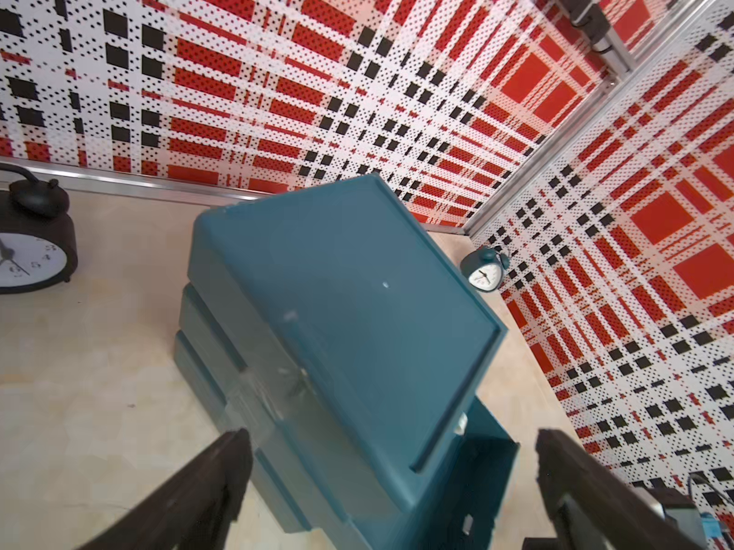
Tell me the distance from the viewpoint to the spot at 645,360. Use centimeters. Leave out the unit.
57.1
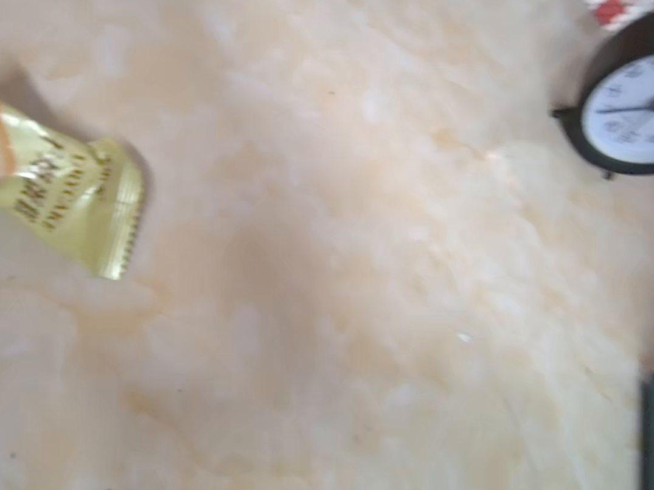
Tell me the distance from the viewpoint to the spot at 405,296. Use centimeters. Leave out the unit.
21.9
